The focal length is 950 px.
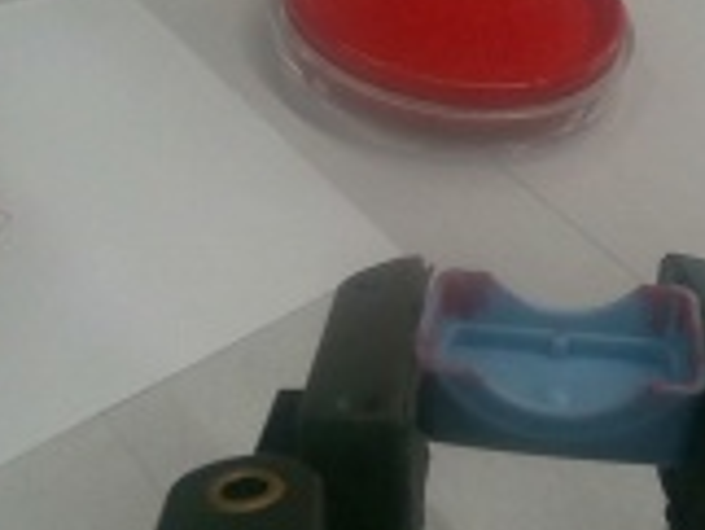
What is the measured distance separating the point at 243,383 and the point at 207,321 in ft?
0.046

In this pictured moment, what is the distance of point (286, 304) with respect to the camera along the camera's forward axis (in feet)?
0.537

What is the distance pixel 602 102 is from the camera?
0.209 meters

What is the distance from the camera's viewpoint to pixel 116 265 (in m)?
0.167

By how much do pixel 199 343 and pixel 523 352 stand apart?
0.291 ft

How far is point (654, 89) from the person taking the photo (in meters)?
0.214

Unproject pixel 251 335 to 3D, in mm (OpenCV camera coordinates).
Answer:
(-16, 12, 159)

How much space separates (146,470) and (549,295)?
2.95 inches

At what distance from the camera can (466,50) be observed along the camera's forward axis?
0.196 m

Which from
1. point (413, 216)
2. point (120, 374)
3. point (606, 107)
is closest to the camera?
point (120, 374)

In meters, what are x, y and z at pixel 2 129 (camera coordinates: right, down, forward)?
(-0.066, -0.026, 0.189)

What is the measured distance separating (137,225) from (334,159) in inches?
1.58

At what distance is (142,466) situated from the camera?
0.141 m

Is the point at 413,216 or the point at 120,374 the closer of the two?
the point at 120,374

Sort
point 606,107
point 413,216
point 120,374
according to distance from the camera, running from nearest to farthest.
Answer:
1. point 120,374
2. point 413,216
3. point 606,107

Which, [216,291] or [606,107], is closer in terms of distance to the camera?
[216,291]

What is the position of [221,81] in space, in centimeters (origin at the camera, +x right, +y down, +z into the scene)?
(-2.7, -3.8, 20.4)

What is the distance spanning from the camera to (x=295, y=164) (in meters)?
0.188

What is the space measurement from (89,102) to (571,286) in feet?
0.333

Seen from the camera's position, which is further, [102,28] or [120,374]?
[102,28]

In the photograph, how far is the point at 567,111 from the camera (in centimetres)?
19.3

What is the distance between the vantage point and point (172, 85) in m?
0.202

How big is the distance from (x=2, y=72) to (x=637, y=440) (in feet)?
0.540
